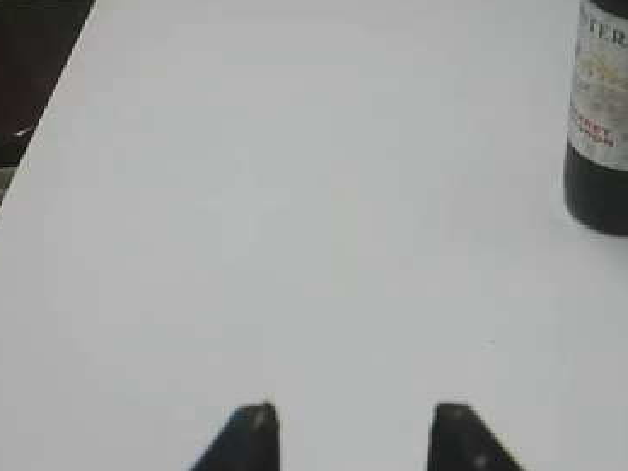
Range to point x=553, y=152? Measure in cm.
~50.5 cm

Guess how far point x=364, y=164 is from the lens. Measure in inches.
~20.5 in

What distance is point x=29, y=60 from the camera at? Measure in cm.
~102.9 cm

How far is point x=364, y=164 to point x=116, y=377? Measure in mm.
~196 mm

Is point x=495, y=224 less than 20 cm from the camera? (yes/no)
No

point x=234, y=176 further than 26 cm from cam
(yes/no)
Yes

